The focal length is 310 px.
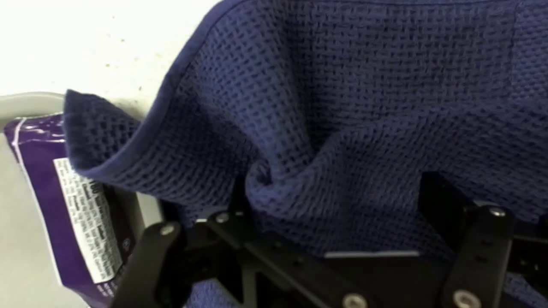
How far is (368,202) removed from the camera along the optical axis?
0.165 metres

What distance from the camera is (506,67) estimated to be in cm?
15.3

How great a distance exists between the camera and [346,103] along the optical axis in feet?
0.516

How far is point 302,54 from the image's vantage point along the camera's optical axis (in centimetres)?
15.1

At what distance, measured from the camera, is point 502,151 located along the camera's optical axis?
0.150m

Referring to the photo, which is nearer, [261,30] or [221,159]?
[261,30]

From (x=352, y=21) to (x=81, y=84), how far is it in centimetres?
14.8

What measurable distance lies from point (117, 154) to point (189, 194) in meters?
0.037

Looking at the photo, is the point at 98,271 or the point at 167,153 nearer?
the point at 167,153

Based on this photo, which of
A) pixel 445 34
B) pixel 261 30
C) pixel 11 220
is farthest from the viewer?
pixel 11 220

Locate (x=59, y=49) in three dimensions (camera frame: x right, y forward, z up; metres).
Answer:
(-0.117, 0.168, 0.054)

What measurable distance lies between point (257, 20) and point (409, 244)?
0.448 feet

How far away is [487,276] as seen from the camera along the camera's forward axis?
77 millimetres

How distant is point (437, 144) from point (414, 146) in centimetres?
1.1

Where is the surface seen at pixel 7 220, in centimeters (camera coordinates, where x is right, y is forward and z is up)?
(-16.9, 19.6, -4.4)

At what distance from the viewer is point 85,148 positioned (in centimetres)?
14.7

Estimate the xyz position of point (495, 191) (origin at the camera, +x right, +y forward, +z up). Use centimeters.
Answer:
(10.9, 15.6, -2.0)

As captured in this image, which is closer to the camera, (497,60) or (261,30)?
(261,30)

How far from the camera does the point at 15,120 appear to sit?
0.159m

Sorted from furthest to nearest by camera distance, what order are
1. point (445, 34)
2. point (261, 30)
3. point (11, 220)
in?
point (11, 220) → point (445, 34) → point (261, 30)

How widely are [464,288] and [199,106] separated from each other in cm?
12.1

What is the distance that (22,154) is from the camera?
15.4cm

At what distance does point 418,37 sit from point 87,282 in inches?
8.37
